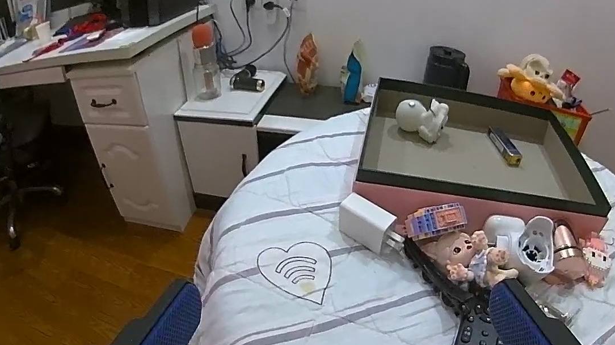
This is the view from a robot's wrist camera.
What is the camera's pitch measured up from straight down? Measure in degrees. 52°
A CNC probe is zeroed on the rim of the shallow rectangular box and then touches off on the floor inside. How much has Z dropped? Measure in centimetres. 5.2 cm
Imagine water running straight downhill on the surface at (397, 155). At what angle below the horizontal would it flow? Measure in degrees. 1°
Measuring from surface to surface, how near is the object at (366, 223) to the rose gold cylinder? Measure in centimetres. 14.5 cm
